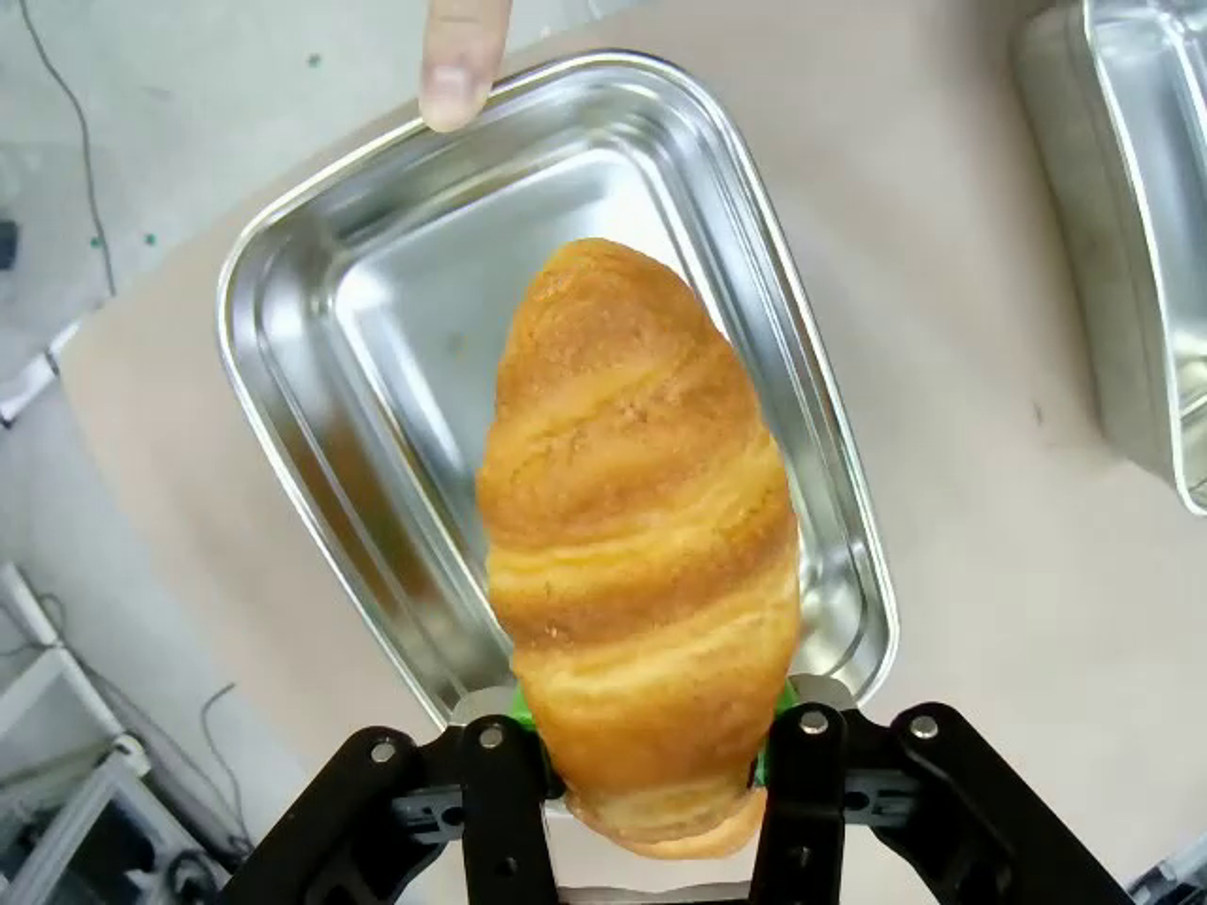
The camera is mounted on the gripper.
Do you know how wide the bread is? Write numbers in words.
Five centimetres
Between the bread at (634, 549) and the container at (359, 319), what's the distance? Write numbers in words.
Thirteen centimetres
